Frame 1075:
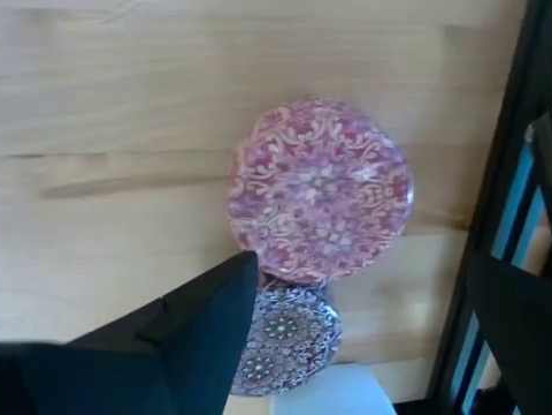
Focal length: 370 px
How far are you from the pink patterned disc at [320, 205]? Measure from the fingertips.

1.0 inches

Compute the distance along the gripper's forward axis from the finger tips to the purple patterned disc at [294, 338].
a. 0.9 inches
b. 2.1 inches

a

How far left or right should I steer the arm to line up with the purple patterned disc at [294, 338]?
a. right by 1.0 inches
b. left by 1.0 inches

b

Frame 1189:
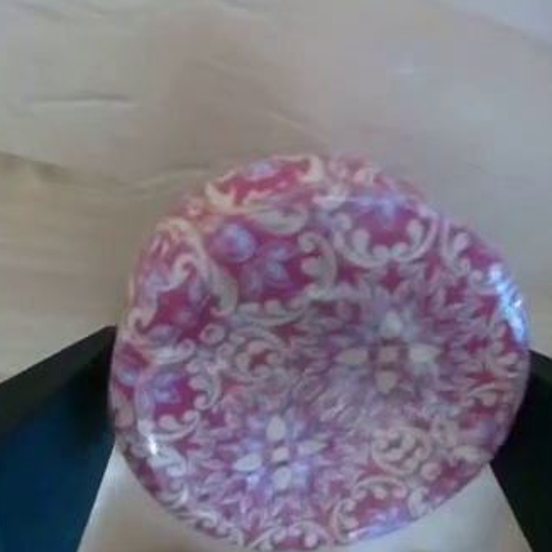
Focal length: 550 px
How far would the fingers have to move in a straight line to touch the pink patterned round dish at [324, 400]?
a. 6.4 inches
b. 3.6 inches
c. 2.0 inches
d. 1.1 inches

d

